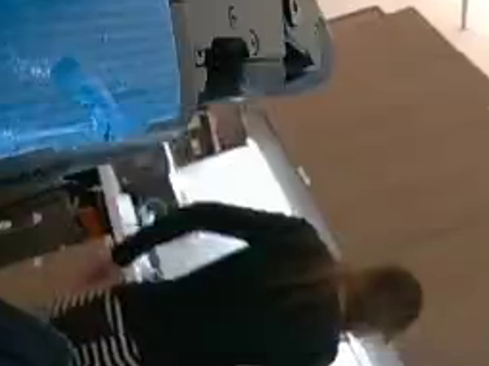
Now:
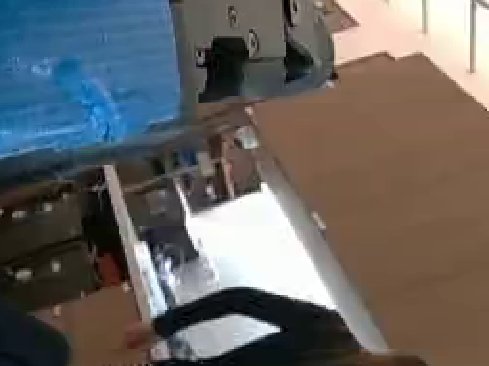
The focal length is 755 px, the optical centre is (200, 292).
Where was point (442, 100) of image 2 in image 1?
[432, 57]
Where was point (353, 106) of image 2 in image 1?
[343, 61]
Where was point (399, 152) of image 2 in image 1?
[388, 109]
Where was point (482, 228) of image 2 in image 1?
[468, 188]
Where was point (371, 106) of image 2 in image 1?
[360, 61]
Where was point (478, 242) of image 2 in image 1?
[464, 201]
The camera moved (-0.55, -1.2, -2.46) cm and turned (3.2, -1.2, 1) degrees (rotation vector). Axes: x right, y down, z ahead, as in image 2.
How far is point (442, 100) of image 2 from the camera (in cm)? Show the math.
Match in image 1: (432, 57)
Lens distortion: small
Corrected for the turn = (432, 57) rotated by (-3.2, 1.2, -1) degrees = (442, 97)
Parallax in y = 97 - 100 = -3 px, too small to triangulate
Depth by eye ≈ 338.1 cm
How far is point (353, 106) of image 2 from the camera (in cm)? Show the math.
Match in image 1: (343, 61)
Lens distortion: small
Corrected for the turn = (343, 61) rotated by (-3.2, 1.2, -1) degrees = (353, 103)
Parallax in y = 103 - 106 = -3 px, too small to triangulate
Depth by eye ≈ 349.4 cm
